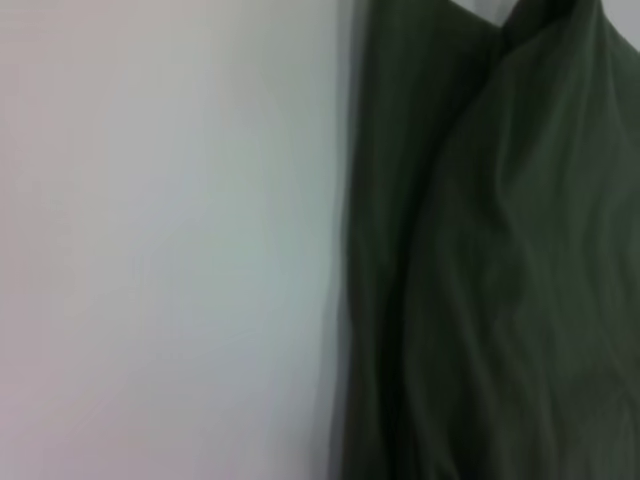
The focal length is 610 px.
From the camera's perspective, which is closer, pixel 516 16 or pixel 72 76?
pixel 72 76

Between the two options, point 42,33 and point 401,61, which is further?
point 401,61

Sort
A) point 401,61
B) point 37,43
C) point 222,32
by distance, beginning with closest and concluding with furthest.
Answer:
1. point 37,43
2. point 222,32
3. point 401,61

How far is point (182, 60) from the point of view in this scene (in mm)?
166

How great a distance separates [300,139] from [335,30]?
0.139 feet

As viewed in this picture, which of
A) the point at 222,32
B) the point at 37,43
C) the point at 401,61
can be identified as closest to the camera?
the point at 37,43

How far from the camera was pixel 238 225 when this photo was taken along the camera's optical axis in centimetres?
17.1

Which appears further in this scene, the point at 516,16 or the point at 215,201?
the point at 516,16

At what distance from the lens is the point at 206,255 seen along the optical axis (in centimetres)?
16.5

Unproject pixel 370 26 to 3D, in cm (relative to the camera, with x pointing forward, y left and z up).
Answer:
(21.2, -2.0, 7.5)

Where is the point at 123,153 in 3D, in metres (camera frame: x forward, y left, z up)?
(0.154, 0.048, 0.023)

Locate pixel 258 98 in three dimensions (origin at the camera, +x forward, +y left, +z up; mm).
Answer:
(179, 16, 43)

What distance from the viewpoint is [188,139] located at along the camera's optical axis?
0.541 ft

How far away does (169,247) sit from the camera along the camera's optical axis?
159mm

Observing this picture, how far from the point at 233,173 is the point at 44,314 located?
0.06m

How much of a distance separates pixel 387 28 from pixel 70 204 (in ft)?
0.42

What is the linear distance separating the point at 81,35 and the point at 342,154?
0.08m

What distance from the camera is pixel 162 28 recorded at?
0.538 feet

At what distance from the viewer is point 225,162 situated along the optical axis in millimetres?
171

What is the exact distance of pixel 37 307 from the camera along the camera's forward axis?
13.9 cm

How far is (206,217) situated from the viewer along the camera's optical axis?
0.545 ft

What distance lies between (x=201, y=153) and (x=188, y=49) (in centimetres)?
2.9

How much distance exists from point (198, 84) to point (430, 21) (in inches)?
4.22
